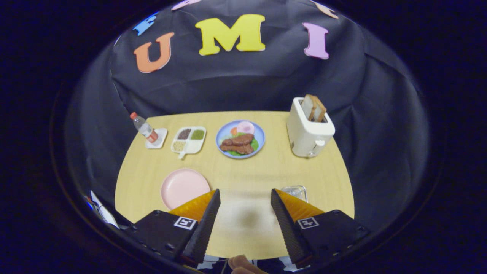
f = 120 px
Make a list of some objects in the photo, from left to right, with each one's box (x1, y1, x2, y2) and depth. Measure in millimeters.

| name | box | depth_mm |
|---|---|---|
| pink plate | [161, 168, 210, 210] | 390 |
| white divided tray | [171, 126, 206, 159] | 508 |
| blue plate | [216, 120, 265, 159] | 553 |
| brown meat | [220, 144, 254, 155] | 464 |
| brown meat | [222, 134, 254, 146] | 492 |
| white toaster | [286, 97, 335, 158] | 370 |

